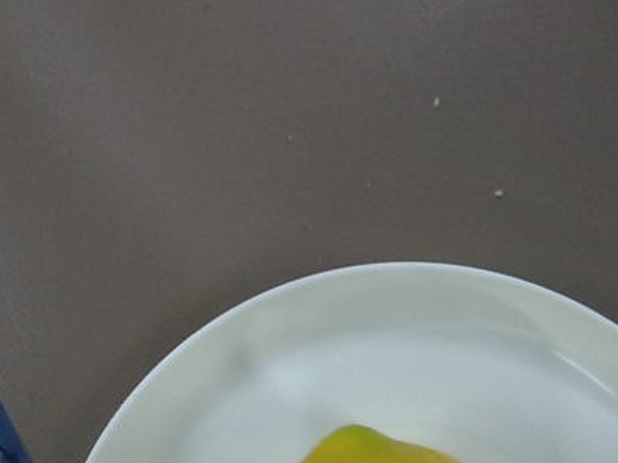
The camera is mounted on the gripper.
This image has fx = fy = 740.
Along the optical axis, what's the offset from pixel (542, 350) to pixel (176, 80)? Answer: 41mm
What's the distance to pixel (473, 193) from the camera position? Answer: 214mm
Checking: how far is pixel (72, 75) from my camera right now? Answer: 237mm
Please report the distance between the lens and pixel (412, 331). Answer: 198mm
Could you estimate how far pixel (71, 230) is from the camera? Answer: 226mm
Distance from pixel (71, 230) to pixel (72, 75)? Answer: 50mm
